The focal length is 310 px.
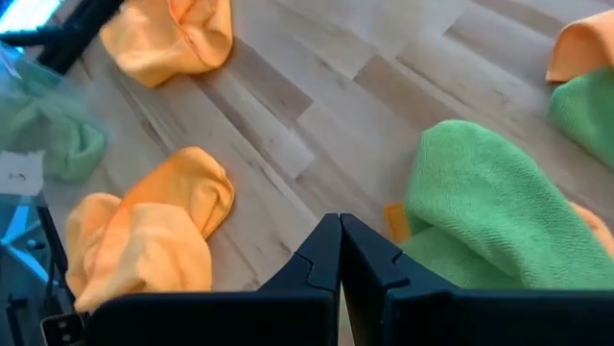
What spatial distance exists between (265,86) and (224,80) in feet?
0.22

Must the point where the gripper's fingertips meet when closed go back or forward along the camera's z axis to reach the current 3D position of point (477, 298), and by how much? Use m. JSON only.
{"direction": "back", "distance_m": 0.074}

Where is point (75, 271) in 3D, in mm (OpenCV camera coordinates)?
(-300, 123, 389)

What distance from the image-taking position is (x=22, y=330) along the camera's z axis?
166.8 centimetres

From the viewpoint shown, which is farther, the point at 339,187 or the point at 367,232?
the point at 339,187

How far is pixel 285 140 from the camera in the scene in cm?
35.8

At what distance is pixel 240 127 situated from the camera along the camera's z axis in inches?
15.24

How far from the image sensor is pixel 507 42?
29.1 centimetres

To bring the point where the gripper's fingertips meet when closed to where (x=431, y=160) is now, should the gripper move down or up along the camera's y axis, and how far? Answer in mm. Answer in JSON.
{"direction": "up", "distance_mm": 29}

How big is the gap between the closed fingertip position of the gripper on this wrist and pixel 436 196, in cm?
15.7

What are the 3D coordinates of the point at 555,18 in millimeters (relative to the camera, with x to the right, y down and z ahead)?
(220, -140, 280)

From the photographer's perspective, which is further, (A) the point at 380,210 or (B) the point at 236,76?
(B) the point at 236,76

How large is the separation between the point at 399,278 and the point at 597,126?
0.891 ft

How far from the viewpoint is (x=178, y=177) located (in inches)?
15.59

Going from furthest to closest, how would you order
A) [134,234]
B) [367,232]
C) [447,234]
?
[134,234]
[447,234]
[367,232]

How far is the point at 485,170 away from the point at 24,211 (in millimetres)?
2374

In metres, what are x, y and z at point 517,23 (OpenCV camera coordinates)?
(0.193, -0.141, 0.291)

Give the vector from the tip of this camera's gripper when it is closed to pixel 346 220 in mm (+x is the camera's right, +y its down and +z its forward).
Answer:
(0, -4, -10)

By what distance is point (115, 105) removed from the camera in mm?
495

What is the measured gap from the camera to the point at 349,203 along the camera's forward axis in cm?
31.2

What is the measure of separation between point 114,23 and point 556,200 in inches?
24.64

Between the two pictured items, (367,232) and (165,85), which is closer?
(367,232)

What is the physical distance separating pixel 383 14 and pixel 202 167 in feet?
0.89

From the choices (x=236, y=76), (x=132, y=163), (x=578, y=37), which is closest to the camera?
(x=578, y=37)

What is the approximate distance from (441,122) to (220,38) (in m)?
0.31

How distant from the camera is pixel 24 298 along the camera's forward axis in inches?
67.65

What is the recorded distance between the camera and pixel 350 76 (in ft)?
1.13
